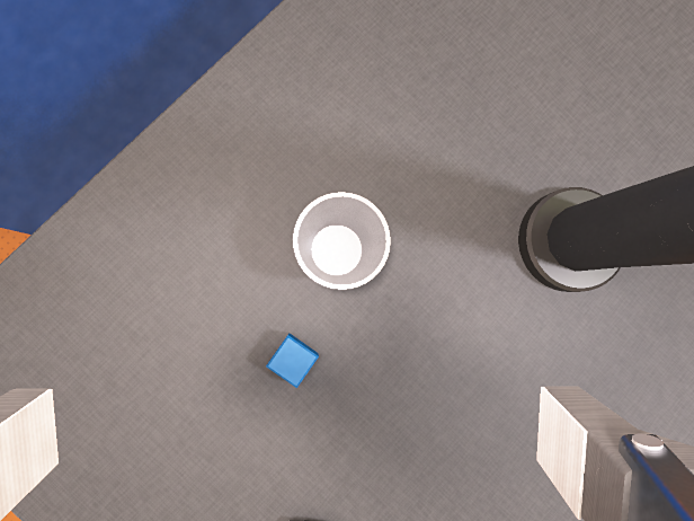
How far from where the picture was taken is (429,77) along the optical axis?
0.465 meters

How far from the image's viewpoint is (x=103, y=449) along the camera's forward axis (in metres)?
0.423

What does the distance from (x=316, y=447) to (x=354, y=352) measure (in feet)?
0.275

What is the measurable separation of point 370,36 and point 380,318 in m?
0.248

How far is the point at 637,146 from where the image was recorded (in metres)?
0.475

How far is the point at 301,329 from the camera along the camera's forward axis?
441 mm

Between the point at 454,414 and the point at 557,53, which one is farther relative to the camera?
the point at 557,53

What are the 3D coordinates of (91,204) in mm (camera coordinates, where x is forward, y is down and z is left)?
(436, -46, 212)

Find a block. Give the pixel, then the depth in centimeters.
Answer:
(293,360), 40.9 centimeters

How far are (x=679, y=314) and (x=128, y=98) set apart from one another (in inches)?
35.75

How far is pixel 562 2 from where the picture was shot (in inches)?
18.88

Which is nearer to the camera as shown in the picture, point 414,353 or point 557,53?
point 414,353

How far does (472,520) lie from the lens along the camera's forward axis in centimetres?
43.9

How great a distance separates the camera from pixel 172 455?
426 mm

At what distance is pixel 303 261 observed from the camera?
0.374m

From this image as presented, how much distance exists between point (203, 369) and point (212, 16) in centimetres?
75.7

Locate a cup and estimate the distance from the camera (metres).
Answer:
[341,240], 0.445 metres

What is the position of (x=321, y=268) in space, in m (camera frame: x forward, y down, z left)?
(0.442, 0.007, 0.021)
